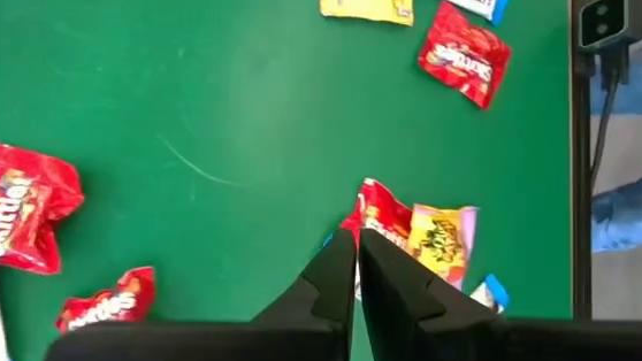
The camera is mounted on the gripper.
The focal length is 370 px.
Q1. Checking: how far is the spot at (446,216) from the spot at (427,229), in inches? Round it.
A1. 1

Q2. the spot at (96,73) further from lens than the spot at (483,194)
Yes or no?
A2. No.

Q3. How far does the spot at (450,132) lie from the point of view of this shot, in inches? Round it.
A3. 13

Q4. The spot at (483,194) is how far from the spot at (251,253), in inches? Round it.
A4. 8

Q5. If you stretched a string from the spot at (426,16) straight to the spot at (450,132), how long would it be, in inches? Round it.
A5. 4

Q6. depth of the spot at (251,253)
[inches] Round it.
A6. 11

